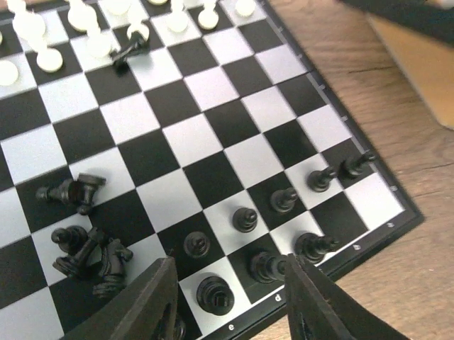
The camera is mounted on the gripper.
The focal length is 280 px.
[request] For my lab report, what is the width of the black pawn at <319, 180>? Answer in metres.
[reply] about 0.014 m
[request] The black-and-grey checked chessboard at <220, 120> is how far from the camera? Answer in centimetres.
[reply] about 20.1 cm
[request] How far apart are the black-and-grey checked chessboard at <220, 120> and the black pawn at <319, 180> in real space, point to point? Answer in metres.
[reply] about 0.081 m
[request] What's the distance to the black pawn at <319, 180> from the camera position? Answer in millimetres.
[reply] about 184 mm
